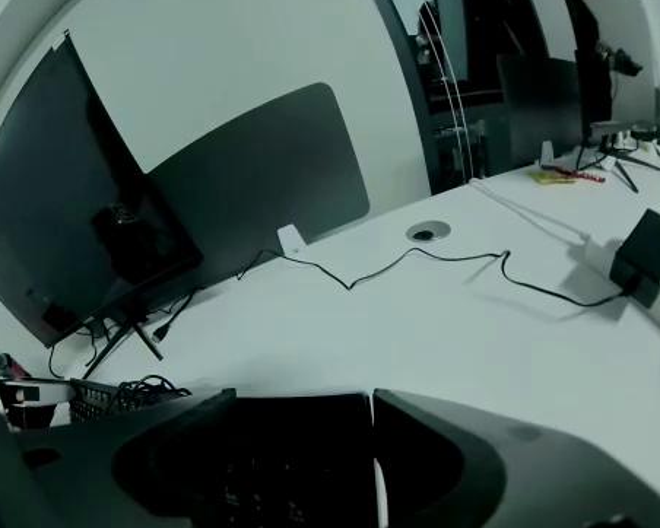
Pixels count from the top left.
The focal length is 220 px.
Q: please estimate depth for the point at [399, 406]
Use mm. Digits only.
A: 62
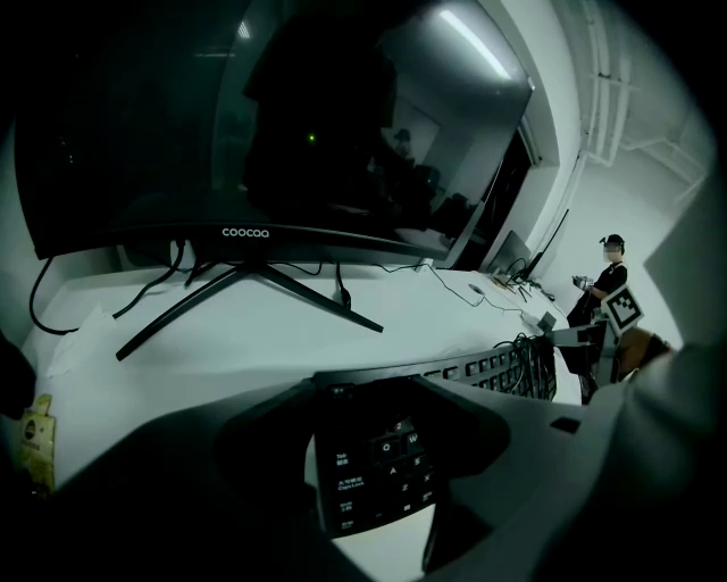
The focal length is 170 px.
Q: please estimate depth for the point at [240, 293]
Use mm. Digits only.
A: 215
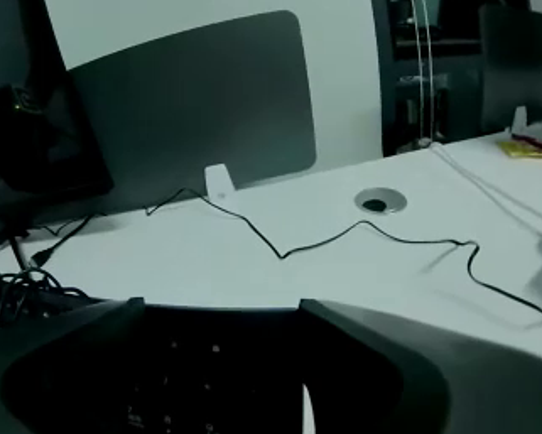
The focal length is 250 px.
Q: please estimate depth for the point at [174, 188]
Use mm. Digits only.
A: 389
